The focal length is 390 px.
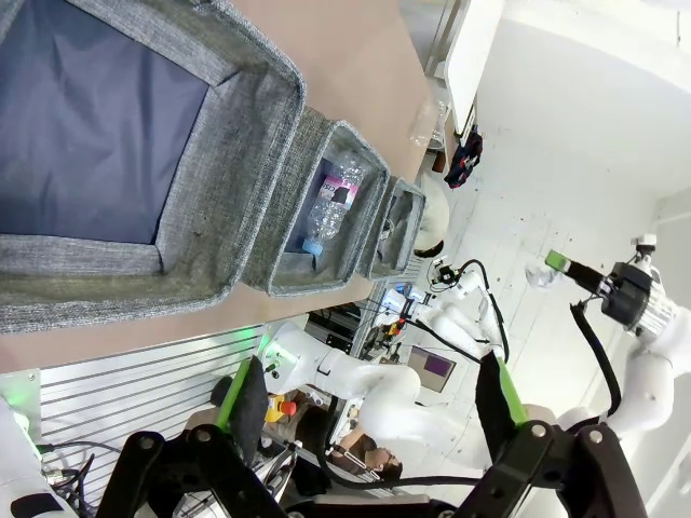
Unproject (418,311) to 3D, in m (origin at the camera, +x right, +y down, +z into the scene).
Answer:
(0.385, 0.258, 2.164)

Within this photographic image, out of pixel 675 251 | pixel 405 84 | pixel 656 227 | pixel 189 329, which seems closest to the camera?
pixel 189 329

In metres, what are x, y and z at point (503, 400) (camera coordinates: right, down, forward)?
(0.048, 0.042, 0.110)

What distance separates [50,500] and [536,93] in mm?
3109

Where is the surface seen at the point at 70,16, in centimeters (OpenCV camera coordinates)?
(-18.5, -16.4, 17.1)

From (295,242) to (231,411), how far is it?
503mm

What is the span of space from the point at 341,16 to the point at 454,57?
0.76 metres

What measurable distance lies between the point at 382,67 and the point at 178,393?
73.4cm

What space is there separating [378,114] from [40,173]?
0.61m

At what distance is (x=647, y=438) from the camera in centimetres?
182.7

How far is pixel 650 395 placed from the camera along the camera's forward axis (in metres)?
0.48

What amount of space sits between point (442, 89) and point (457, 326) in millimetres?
1295

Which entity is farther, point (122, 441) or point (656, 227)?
point (656, 227)

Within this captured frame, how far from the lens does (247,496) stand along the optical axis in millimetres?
78

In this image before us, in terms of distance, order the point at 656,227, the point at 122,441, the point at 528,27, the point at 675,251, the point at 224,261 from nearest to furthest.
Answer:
the point at 224,261, the point at 122,441, the point at 528,27, the point at 675,251, the point at 656,227

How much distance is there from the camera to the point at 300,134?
1.337 ft

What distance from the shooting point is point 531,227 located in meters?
3.40

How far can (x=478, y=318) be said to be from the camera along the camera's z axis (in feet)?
7.09

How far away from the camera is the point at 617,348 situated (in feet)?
9.74

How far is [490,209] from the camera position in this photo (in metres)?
3.54

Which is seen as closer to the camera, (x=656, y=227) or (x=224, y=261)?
(x=224, y=261)

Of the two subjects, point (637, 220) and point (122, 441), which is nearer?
point (122, 441)

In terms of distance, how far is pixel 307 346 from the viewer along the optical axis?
991mm
